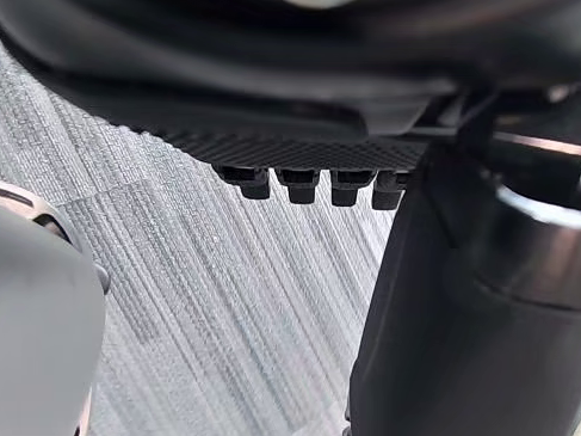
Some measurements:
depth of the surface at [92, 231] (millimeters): 588
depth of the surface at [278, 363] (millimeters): 642
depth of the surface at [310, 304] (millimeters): 677
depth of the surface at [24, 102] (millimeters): 584
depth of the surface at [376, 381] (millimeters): 62
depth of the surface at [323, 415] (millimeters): 649
